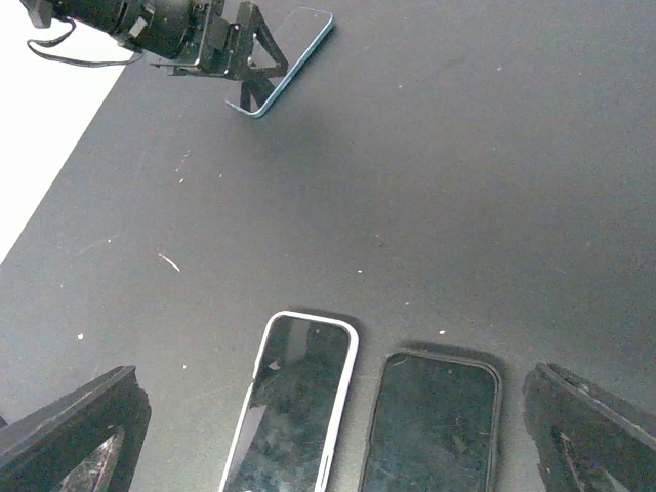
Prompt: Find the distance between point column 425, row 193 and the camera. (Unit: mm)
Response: 319 mm.

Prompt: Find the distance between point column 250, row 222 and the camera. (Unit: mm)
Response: 388 mm.

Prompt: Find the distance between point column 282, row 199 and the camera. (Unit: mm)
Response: 382 mm.

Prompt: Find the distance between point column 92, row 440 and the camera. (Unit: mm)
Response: 74 mm.

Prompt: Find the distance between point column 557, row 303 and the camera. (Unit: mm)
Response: 249 mm.

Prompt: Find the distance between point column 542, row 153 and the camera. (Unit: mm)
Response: 291 mm.

